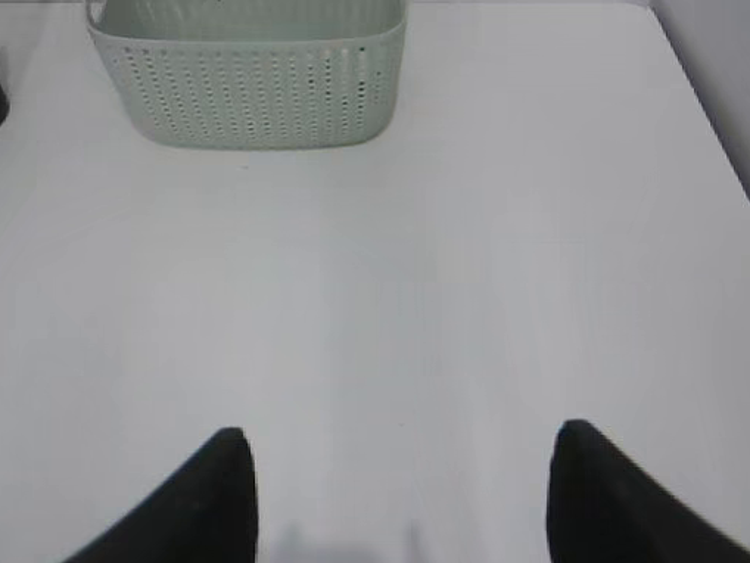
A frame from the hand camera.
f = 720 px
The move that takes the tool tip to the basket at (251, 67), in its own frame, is 9.0 cm to the left, 3.3 cm up and 38.2 cm forward.
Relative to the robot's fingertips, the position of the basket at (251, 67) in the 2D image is higher.
